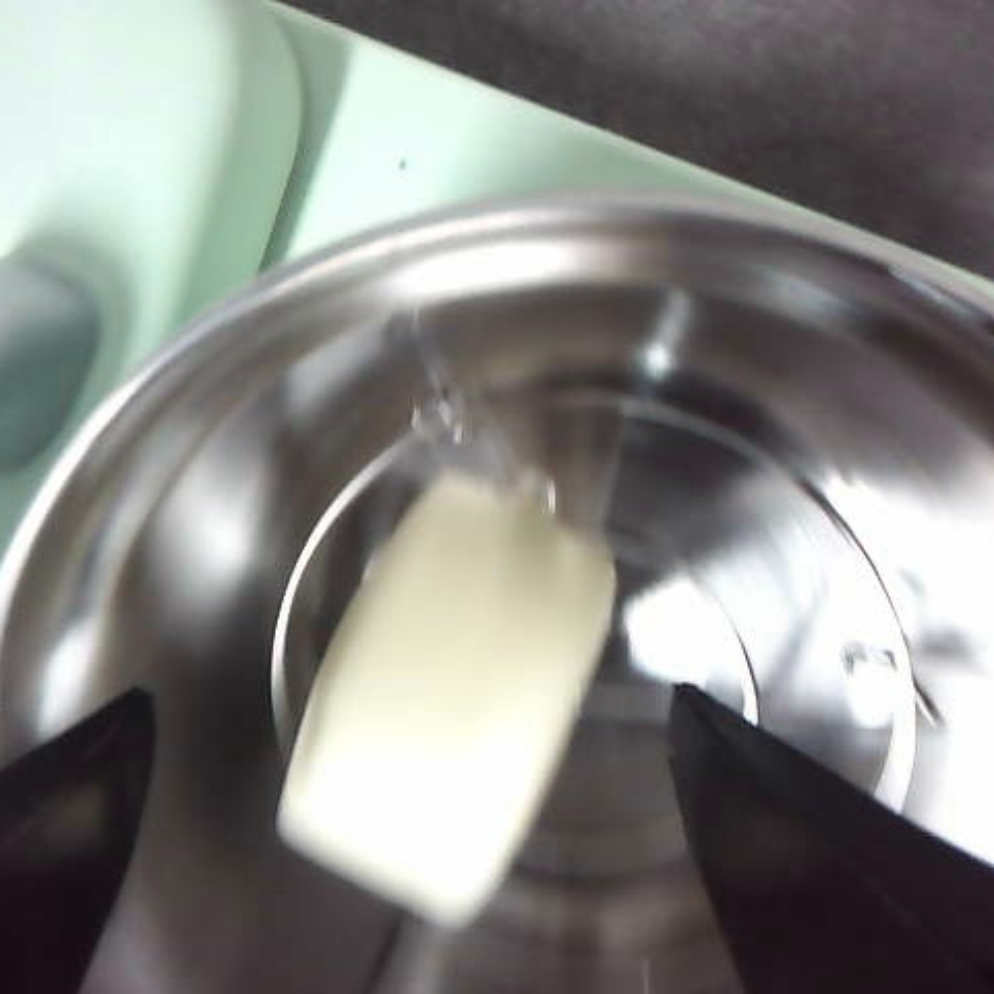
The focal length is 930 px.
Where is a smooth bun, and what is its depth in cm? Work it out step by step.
Pixel: (454, 686)
Edge pixels: (332, 639), (564, 747)
Apparent span = √((564 - 332)² + (747 - 639)²) = 256 px
Real span ≈ 3.4 cm
Depth = focal length × real span / apparent span = 930 × 3.4 / 256 = 12.4 cm
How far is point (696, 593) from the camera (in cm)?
16.0
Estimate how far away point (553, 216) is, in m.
0.10
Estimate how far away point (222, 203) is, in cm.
16.7
